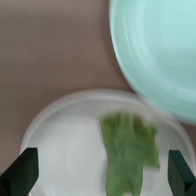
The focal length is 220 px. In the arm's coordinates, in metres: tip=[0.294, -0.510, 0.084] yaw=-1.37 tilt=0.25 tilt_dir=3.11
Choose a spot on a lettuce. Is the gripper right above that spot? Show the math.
Lettuce: pixel (128, 157)
Where the gripper would land: (112, 109)
Offset right in the picture: about 0.018 m
Offset up in the picture: about -0.061 m
Picture right, in the arm's axes = (cos(yaw), sin(yaw)) = (cos(-1.37), sin(-1.37)) = (0.199, -0.980)
Picture up, in the arm's axes = (-sin(yaw), cos(yaw)) = (0.980, 0.199)
Move = offset right * picture right + offset up * picture up = 0.018 * (0.199, -0.980) + (-0.061) * (0.980, 0.199) = (-0.056, -0.030) m
Target = tip + move = (0.294, -0.510) + (-0.056, -0.030) = (0.238, -0.540) m
Length of the move = sqrt((-0.056)^2 + (-0.030)^2) = 0.064 m
Lined up (within 0.02 m)? 0.064 >= 0.02, so no
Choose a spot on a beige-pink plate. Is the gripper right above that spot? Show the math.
Beige-pink plate: pixel (64, 166)
Where the gripper would land: (112, 109)
Offset right in the picture: about -0.061 m
Offset up in the picture: about -0.083 m
Picture right, in the arm's axes = (cos(yaw), sin(yaw)) = (cos(-1.37), sin(-1.37)) = (0.199, -0.980)
Picture up, in the arm's axes = (-sin(yaw), cos(yaw)) = (0.980, 0.199)
Move = offset right * picture right + offset up * picture up = -0.061 * (0.199, -0.980) + (-0.083) * (0.980, 0.199) = (-0.093, 0.043) m
Target = tip + move = (0.294, -0.510) + (-0.093, 0.043) = (0.201, -0.467) m
Length of the move = sqrt((-0.093)^2 + 0.043^2) = 0.102 m
Lined up (within 0.02 m)? 0.102 >= 0.02, so no
